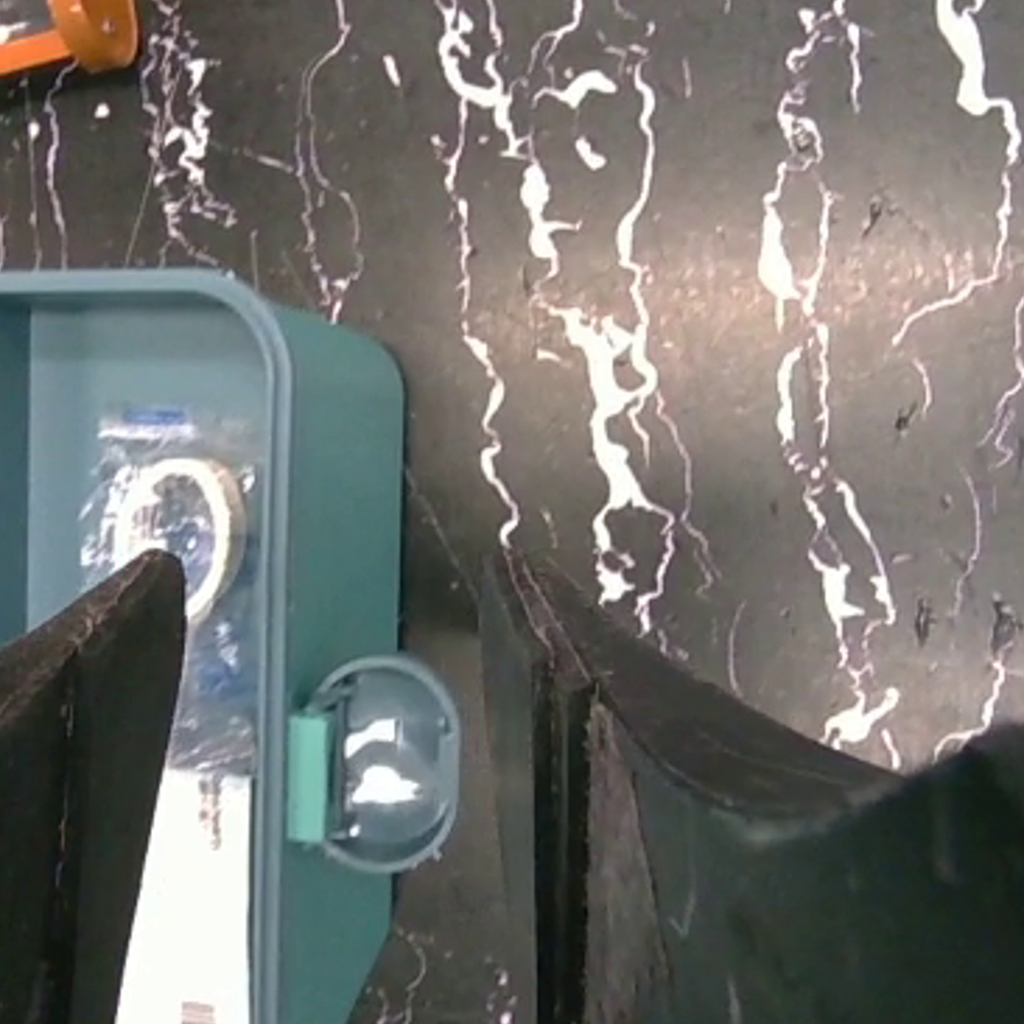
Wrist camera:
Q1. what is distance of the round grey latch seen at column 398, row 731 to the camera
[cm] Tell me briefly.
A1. 24.8 cm.

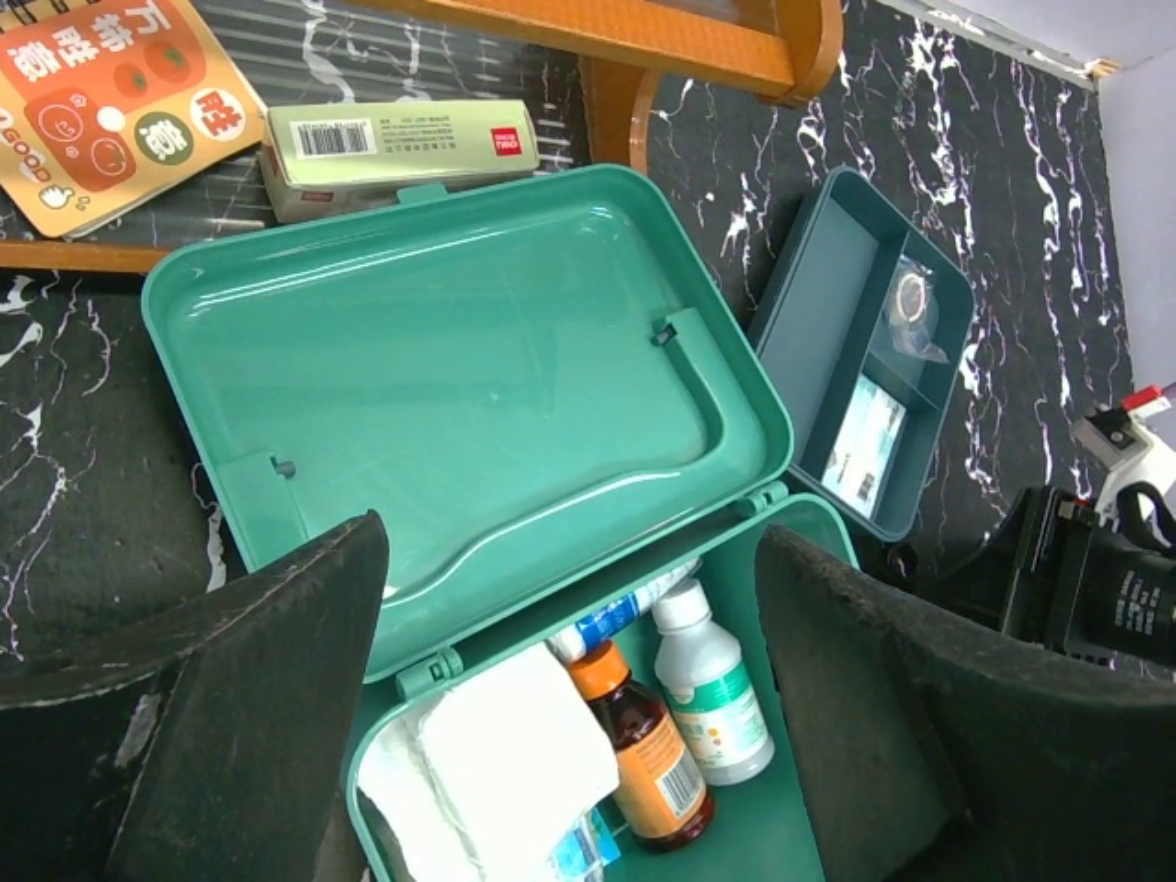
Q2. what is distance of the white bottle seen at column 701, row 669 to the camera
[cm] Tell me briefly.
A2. 35.5 cm.

